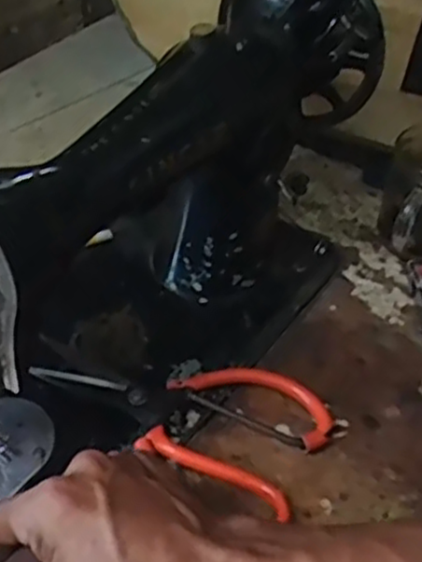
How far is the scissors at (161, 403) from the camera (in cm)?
47.2
